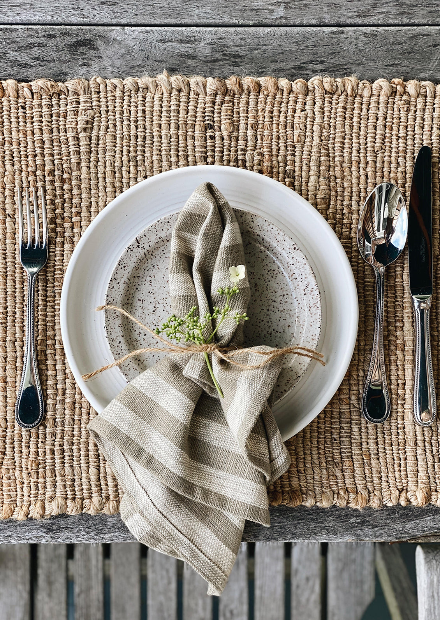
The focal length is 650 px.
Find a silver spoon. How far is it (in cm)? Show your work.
Location: (379, 255)
Opposite edges: (376, 423), (385, 183)
Apparent span = sqrt((385 - 376)^2 + (423 - 183)^2) = 240 px
Physical span: about 21.8 cm
Distance = focal length * physical span / apparent span = 650 * 21.8 / 240 = 59.0 cm
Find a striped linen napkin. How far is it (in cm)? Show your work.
Location: (187, 418)
Opposite edges: (209, 186), (209, 592)
Apparent span = 592 - 186 = 406 px
Physical span: about 34.1 cm
Distance = focal length * physical span / apparent span = 650 * 34.1 / 406 = 54.6 cm
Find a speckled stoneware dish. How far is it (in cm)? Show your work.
Location: (267, 304)
Opposite edges: (107, 292), (319, 298)
Apparent span = sqrt((319 - 107)^2 + (298 - 292)^2) = 212 px
Physical span: about 19.0 cm
Distance = focal length * physical span / apparent span = 650 * 19.0 / 212 = 58.3 cm
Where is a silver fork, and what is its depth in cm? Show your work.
Location: (32, 269)
Opposite edges: (29, 427), (34, 187)
Apparent span = sqrt((34 - 29)^2 + (427 - 187)^2) = 240 px
Physical span: about 21.9 cm
Distance = focal length * physical span / apparent span = 650 * 21.9 / 240 = 59.3 cm
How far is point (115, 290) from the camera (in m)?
0.573
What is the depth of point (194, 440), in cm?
55.1
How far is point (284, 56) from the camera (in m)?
0.605
